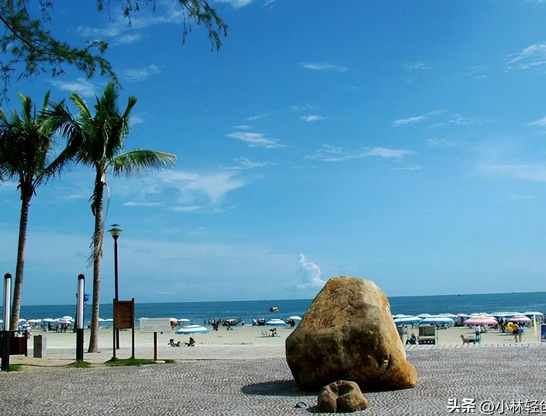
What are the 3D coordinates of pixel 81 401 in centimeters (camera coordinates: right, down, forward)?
(-331, 334, 1086)

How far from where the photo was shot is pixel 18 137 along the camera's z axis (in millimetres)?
18817

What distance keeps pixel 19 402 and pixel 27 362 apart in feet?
26.4

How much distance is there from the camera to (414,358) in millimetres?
17736

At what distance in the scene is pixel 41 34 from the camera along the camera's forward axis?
1023 cm

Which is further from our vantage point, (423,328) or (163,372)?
(423,328)

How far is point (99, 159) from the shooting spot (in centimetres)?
2044

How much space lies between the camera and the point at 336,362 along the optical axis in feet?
35.4

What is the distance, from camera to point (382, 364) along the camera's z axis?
1080 centimetres

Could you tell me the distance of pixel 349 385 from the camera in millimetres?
9603

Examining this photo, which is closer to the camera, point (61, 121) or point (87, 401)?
point (87, 401)

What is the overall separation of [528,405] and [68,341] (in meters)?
31.5

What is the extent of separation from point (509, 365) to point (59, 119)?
15285 millimetres

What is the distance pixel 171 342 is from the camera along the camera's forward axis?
34688 millimetres

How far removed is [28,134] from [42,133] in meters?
0.41

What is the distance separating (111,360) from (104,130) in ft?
23.9

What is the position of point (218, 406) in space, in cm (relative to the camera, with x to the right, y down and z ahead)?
(-89, 320, 1011)

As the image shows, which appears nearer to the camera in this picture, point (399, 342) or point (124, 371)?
point (399, 342)

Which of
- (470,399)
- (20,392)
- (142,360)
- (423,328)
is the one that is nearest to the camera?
(470,399)

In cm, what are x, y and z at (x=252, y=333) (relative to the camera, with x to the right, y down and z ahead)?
(-178, 1101, 5491)

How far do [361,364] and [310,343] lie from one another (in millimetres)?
946

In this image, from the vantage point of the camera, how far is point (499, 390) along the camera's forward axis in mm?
11054

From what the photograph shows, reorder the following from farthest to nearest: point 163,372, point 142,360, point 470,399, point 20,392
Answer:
point 142,360, point 163,372, point 20,392, point 470,399
